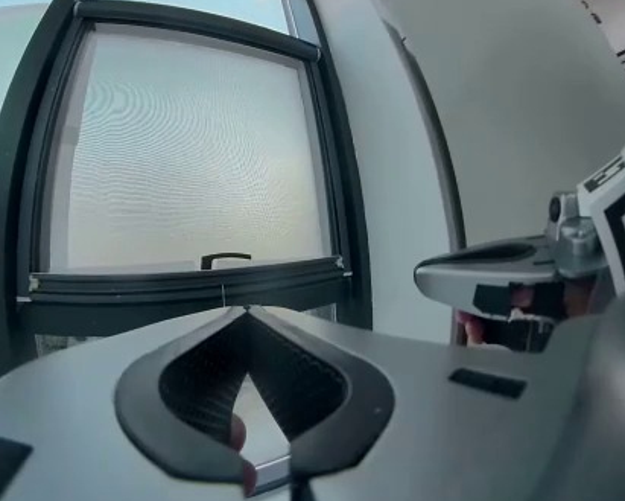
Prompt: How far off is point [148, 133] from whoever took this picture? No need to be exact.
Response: The camera is 0.43 meters from point [148, 133].

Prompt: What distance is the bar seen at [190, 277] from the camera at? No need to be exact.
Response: I'd estimate 0.47 meters.

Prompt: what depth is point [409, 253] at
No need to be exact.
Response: It's about 0.62 meters away.

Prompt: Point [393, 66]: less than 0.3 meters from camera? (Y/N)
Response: N.

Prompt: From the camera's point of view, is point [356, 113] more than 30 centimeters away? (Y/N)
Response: Y.

